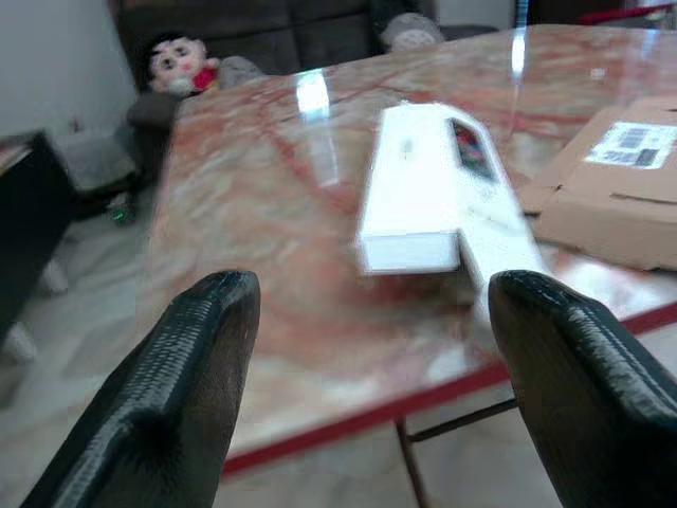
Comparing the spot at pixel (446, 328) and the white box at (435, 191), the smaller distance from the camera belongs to the spot at pixel (446, 328).
